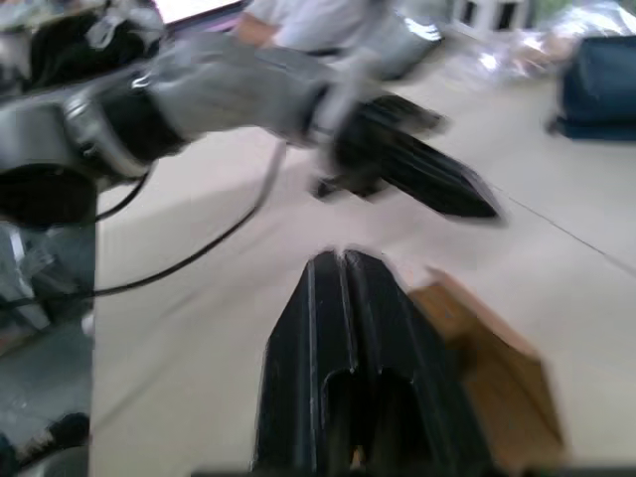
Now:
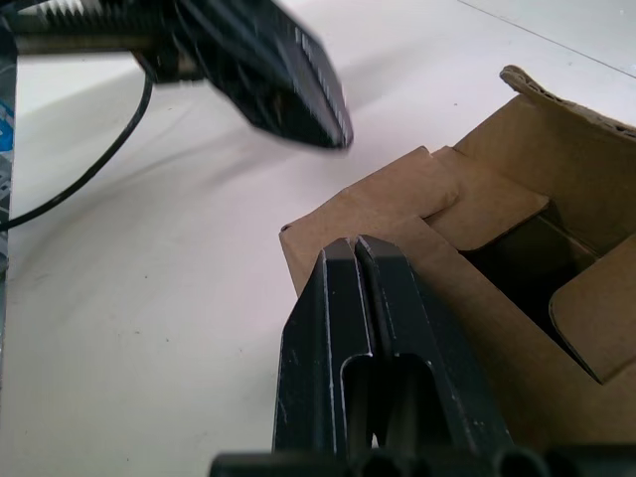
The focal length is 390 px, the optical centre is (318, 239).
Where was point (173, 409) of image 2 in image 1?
[231, 456]
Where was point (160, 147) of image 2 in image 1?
[217, 266]
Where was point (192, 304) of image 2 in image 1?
[242, 384]
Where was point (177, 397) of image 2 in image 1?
[233, 448]
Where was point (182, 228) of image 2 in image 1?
[234, 328]
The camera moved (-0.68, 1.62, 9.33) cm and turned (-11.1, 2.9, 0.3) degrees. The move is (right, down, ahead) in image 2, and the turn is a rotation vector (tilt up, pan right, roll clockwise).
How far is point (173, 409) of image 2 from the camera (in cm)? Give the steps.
Same point in image 1: (231, 456)
Lens distortion: small
Corrected for the turn = (231, 456) rotated by (11.1, -2.9, -0.3) degrees = (219, 368)
Parallax in x = 219 - 173 = 46 px
Pixels from centre = 219 - 318 = -99 px
Depth = (focal length · move right - pixels from centre · move ahead) / parallax = (390 · (-0.68) - (-99) · 9.33) / 46 = (-265.2 - (-923.67)) / 46 = 658.47 / 46 = 14.3 cm
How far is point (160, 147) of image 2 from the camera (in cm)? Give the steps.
Same point in image 1: (217, 266)
Lens distortion: small
Corrected for the turn = (217, 266) rotated by (11.1, -2.9, -0.3) degrees = (195, 191)
Parallax in y = 191 - 147 = 44 px
Pixels from centre = 191 - 239 = -48 px
Depth = (focal length · move down - pixels from centre · move ahead) / parallax = (390 · 1.62 - (-48) · 9.33) / 44 = (631.8 - (-447.84)) / 44 = 1079.64 / 44 = 24.5 cm
